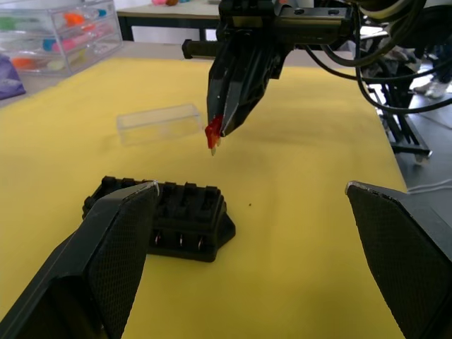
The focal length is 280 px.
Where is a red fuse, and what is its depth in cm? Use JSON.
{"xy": [212, 130], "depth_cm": 15.6}
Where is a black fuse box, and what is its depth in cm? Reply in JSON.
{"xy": [192, 225], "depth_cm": 17.0}
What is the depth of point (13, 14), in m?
0.503
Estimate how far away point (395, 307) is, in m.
0.073
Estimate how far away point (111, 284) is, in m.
0.065
